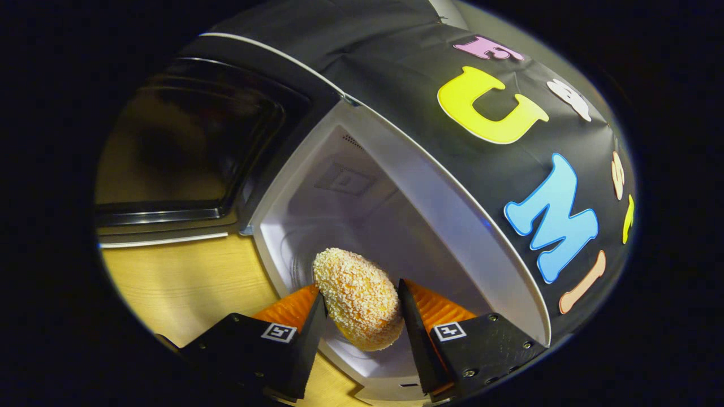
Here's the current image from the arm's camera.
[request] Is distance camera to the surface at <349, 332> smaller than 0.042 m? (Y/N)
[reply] N
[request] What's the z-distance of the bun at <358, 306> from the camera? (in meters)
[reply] approx. 0.100 m
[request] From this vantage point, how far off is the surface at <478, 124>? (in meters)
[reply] approx. 0.392 m
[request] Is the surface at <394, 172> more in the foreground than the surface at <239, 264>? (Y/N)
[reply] Y
